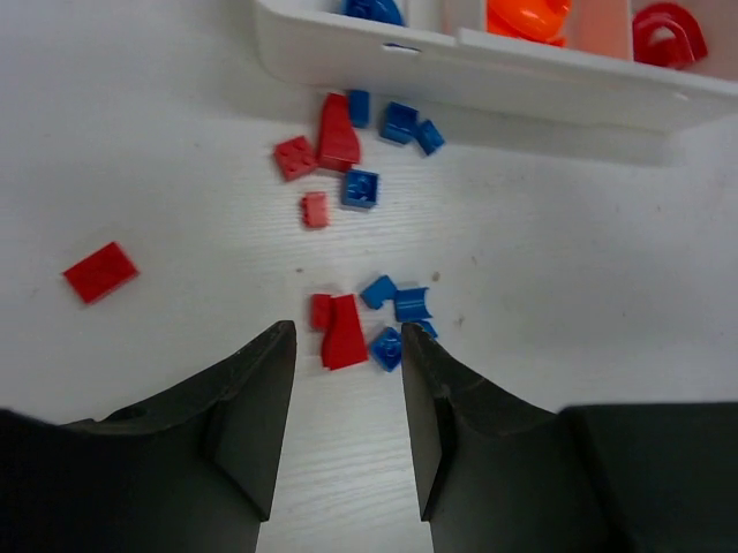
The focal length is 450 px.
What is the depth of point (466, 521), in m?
0.066
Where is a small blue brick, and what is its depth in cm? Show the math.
Pixel: (383, 288)
Edge pixels: (365, 304), (392, 282)
Span in the image = √((392 − 365)² + (304 − 282)²) = 35 px
Real span ≈ 1.7 cm
Distance from the camera = focal length × real span / span in the image = 450 × 1.7 / 35 = 21.9 cm
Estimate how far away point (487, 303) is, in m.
0.241
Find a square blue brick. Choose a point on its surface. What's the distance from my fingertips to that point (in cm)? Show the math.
Where the fingertips would meet: at (354, 332), depth ≈ 14.9 cm
Square blue brick: at (429, 137), depth ≈ 22.9 cm
Ahead = object depth − fingertip depth = 22.9 − 14.9 = 8.0 cm
Right of the fingertips ≈ 3.5 cm
Down from the fingertips ≈ -9.0 cm
Total distance = √(ahead² + right² + down²) = √(8.0² + 3.5² + (-9.0)²) = 12.5 cm
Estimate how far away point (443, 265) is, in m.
0.236
